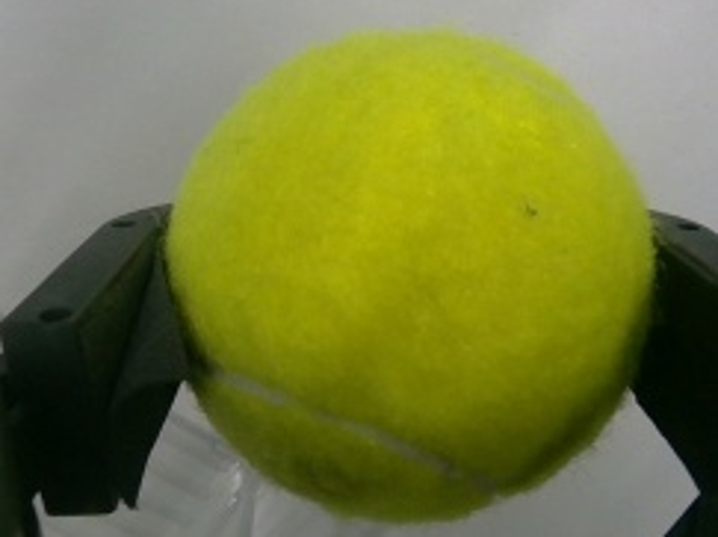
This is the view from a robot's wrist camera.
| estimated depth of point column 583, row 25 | 16.2 cm |
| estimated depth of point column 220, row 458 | 17.6 cm |
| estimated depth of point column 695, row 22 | 16.4 cm |
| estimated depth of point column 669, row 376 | 9.2 cm |
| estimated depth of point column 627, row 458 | 18.7 cm |
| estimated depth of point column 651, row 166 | 17.0 cm |
